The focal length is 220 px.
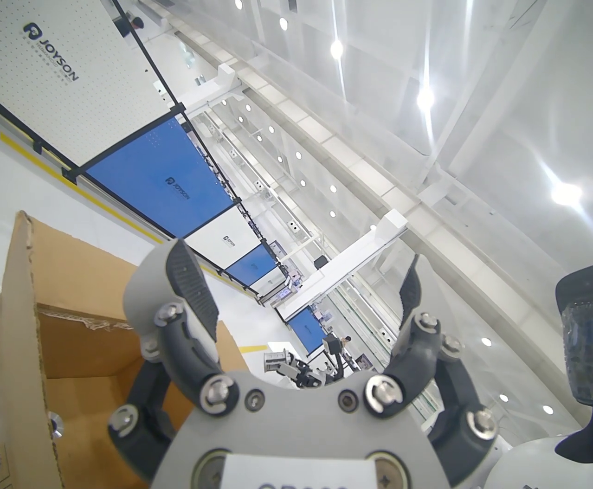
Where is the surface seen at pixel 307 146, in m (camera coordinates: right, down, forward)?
(0.354, -3.183, 7.143)

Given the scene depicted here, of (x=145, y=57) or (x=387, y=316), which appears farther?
(x=387, y=316)

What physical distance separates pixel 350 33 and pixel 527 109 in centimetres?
363.4

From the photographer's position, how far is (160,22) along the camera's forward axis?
24.337ft

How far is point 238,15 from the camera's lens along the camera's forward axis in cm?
642.1

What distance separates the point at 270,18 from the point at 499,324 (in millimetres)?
9906

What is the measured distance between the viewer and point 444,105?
12.292 feet

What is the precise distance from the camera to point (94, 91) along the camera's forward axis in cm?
158.6

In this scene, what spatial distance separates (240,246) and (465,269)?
16.443ft

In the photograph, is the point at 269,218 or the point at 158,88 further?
the point at 269,218

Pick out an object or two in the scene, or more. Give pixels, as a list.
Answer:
- high lit ceiling (463, 115)

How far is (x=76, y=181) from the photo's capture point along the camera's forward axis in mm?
1933

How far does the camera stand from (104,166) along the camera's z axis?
79.37 inches

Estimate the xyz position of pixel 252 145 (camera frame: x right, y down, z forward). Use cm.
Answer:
(-178.5, -398.0, 890.7)

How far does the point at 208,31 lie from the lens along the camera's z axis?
25.348 feet

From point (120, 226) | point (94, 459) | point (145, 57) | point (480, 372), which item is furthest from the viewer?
point (480, 372)

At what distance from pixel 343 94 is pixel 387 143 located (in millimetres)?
1692

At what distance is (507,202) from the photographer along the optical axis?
386.1 centimetres
